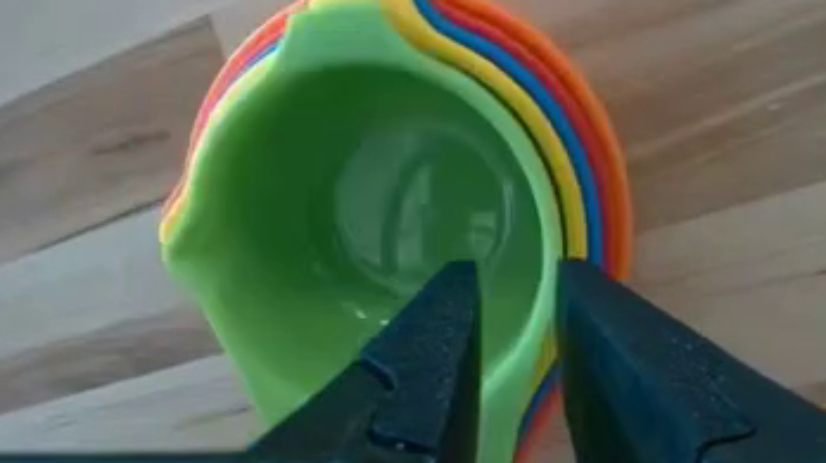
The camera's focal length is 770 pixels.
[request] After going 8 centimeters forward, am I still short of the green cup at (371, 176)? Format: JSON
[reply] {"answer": false}
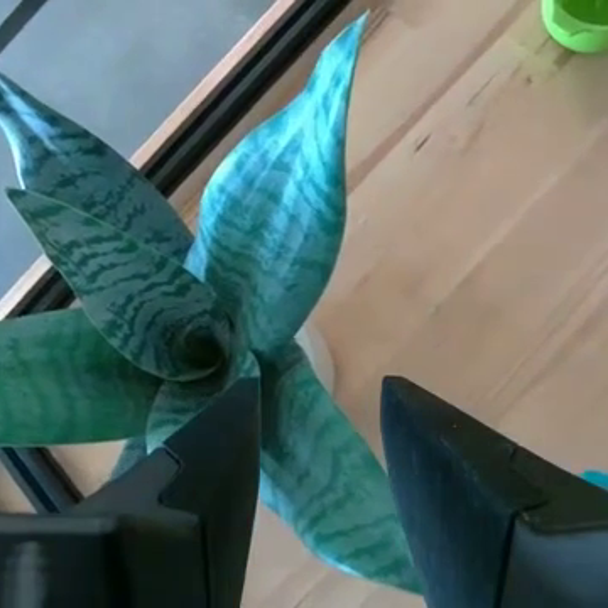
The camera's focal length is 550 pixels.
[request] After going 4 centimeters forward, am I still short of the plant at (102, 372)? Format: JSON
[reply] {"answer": true}
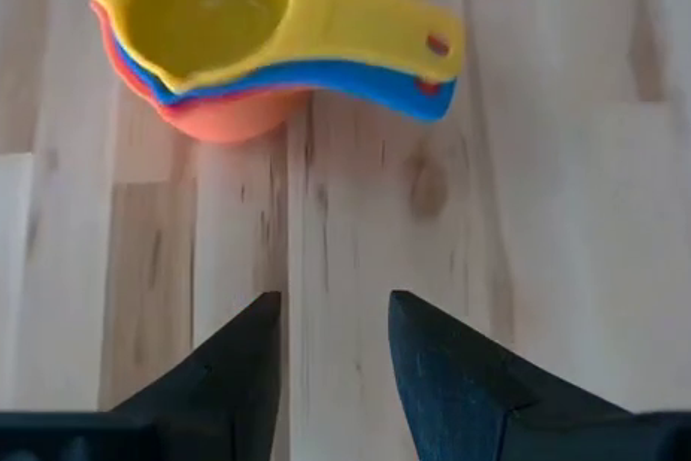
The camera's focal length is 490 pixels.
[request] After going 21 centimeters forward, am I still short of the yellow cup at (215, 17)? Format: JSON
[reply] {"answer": false}
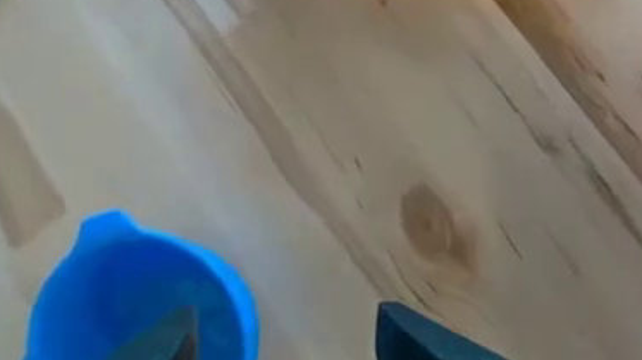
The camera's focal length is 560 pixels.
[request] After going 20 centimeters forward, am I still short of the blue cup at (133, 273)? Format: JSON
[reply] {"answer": false}
